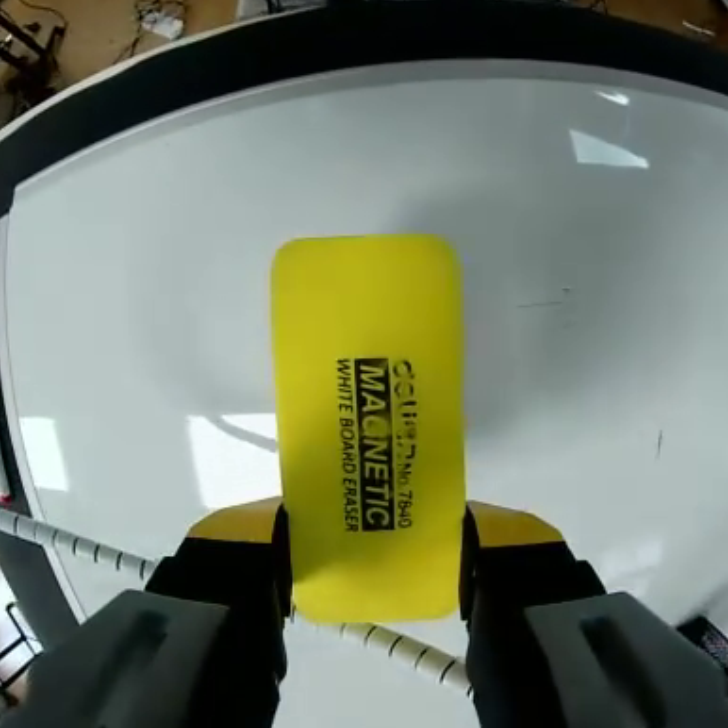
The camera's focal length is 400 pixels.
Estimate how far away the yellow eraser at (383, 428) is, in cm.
9.4
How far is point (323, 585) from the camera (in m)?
0.09
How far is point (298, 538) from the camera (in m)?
0.09
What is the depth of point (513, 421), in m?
0.19
